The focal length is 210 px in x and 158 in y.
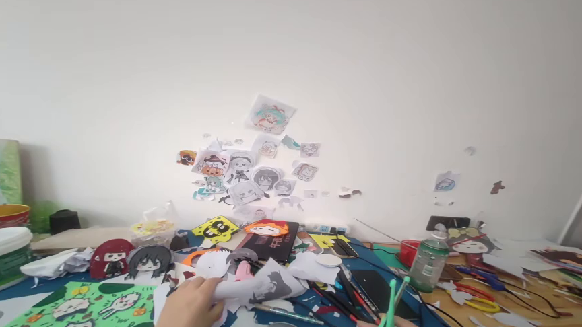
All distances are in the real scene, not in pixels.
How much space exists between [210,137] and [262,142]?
0.167 metres

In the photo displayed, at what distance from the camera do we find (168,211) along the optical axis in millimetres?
508

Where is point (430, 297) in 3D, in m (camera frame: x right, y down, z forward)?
(0.387, 0.498, 0.583)

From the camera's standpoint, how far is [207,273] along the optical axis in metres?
0.454

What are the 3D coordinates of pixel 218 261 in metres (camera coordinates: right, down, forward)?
(-0.180, 0.323, 0.498)

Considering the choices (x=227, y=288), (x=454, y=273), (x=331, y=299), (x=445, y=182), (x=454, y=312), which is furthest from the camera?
(x=445, y=182)

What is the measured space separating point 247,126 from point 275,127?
0.291 feet

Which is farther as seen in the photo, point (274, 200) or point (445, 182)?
point (445, 182)

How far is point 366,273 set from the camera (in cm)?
55.5

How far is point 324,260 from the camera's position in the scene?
0.544 metres

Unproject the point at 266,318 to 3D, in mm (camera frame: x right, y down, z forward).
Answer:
(-46, 374, 357)

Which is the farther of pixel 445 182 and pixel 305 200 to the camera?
pixel 445 182

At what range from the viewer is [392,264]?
67.3 cm

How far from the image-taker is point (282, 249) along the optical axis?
21.59 inches

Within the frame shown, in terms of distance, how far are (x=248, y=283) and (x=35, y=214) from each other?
787 millimetres

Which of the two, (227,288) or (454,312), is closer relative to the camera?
(227,288)

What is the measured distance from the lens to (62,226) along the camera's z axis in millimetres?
601

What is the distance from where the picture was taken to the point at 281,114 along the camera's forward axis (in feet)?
2.332

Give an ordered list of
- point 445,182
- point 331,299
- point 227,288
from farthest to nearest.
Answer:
point 445,182
point 331,299
point 227,288

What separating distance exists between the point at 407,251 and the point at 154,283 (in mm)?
709

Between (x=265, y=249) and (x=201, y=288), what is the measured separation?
26.7 centimetres

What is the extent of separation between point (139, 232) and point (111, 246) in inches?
4.05

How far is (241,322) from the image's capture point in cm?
34.4
